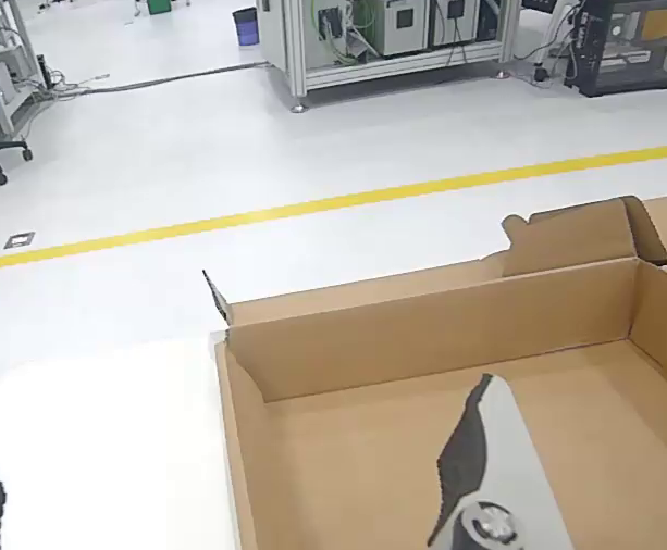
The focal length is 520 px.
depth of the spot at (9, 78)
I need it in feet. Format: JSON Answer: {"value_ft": 10.5}
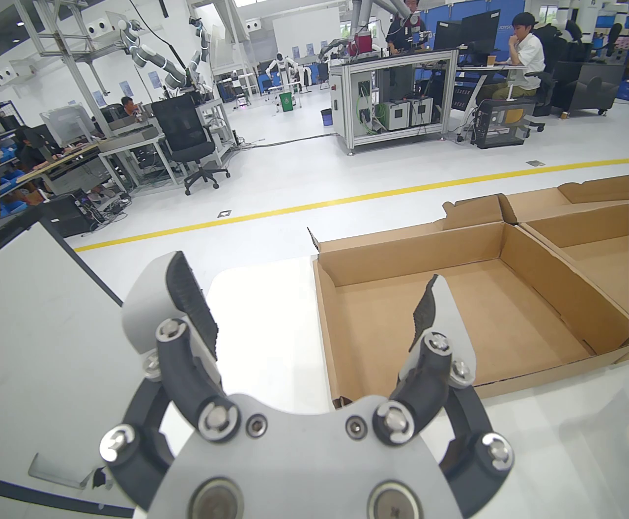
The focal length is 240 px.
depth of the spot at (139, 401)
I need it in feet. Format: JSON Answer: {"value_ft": 0.2}
